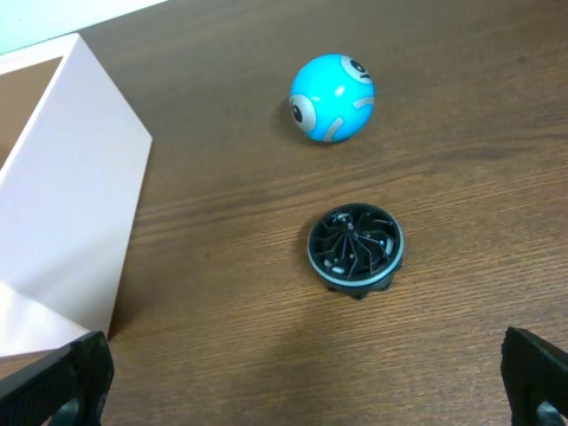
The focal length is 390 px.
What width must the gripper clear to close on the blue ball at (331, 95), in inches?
about 2 in

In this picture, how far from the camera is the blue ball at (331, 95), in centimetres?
about 25 cm

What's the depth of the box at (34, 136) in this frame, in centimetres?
about 22 cm

